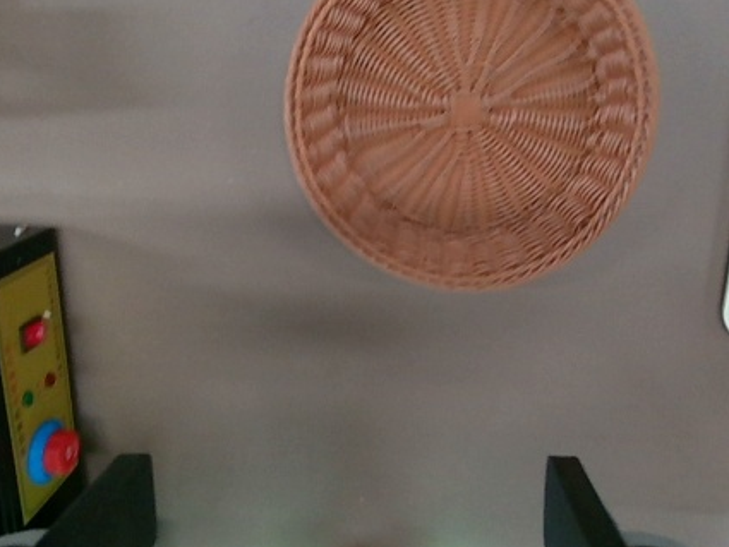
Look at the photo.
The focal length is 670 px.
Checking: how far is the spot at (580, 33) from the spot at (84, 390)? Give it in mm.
586 millimeters
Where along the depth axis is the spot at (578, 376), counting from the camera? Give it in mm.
637 millimeters
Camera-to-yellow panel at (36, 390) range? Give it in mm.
623 millimeters
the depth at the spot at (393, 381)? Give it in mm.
660 millimeters
